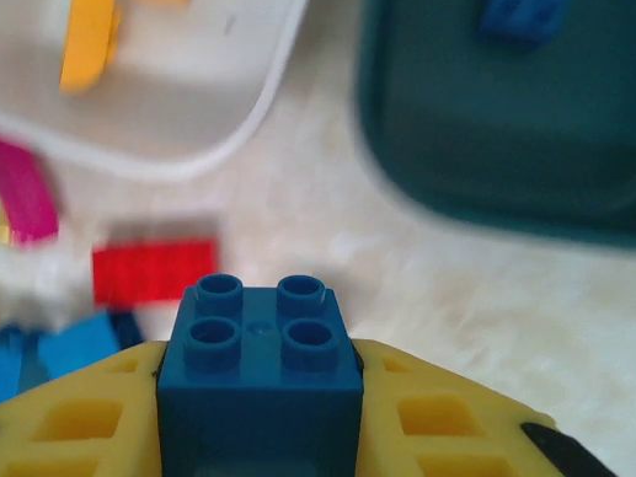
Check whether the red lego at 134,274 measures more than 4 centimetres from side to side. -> No.
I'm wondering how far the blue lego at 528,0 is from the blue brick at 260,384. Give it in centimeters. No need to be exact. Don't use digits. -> Twenty-three centimetres.
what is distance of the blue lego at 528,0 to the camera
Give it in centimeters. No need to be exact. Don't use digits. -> Twenty-two centimetres.
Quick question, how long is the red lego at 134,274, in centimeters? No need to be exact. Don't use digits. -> Six centimetres.
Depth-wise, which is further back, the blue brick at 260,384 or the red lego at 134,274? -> The red lego.
